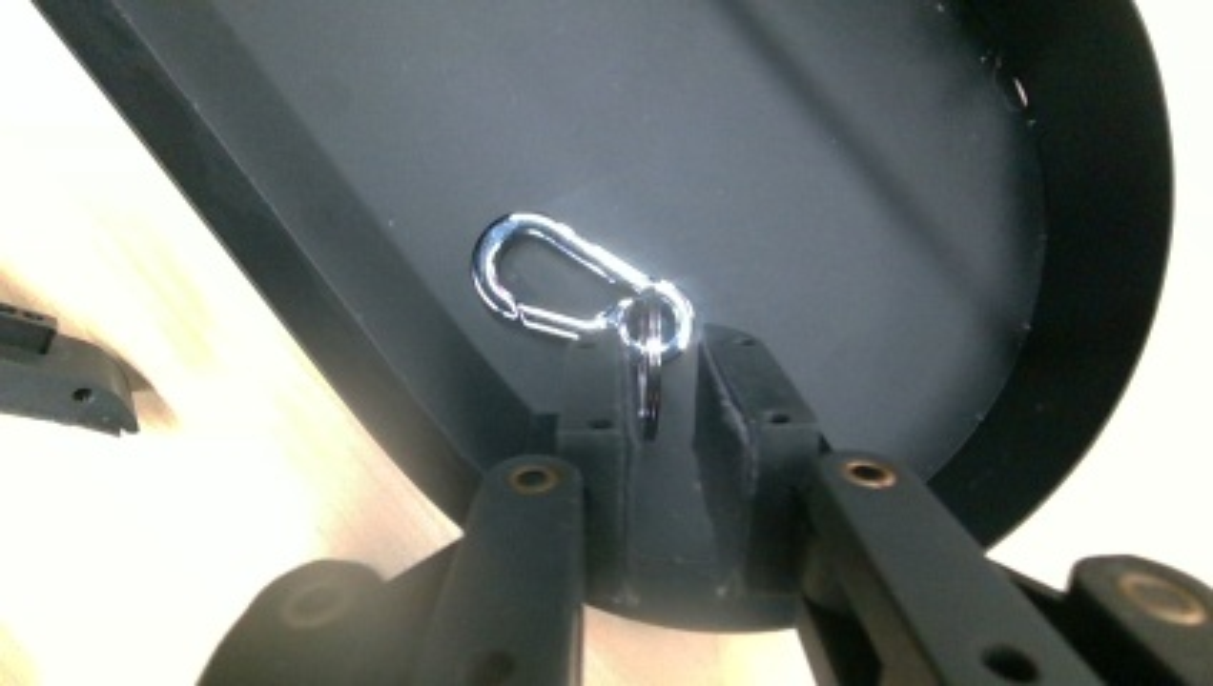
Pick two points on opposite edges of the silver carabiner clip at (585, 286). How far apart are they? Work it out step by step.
True size ≈ 2.0 cm
Endpoints: (565, 335), (601, 251)
Apparent size = √((601 - 565)² + (335 - 251)²) = 91 px
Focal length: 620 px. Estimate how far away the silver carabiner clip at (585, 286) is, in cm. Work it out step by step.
Depth = focal length × true size / apparent size = 620 × 2.0 / 91 = 13.6 cm
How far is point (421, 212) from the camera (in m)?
0.135
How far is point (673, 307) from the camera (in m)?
0.134
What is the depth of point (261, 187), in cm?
13.5
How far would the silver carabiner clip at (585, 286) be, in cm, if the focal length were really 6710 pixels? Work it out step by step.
Depth = focal length × true size / apparent size = 6710 × 2.0 / 91 = 147.5 cm
